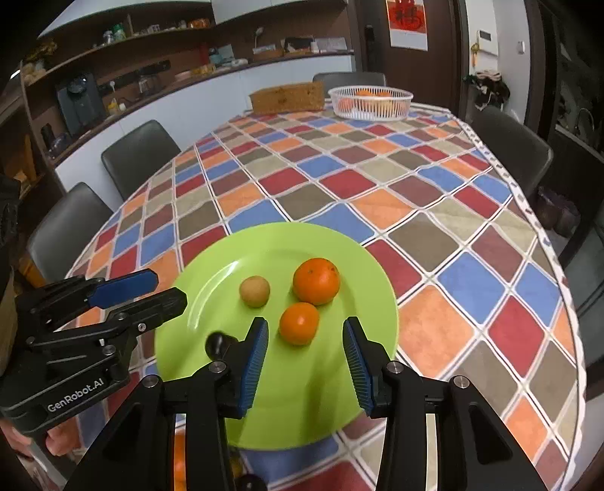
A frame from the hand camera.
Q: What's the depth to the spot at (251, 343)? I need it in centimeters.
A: 9.5 centimeters
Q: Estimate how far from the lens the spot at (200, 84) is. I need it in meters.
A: 1.065 meters
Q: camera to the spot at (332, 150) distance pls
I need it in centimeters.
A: 41.9 centimeters
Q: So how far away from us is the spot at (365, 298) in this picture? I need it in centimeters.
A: 18.7 centimeters
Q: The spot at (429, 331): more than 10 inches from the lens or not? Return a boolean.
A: False
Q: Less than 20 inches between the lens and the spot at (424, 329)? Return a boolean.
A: True
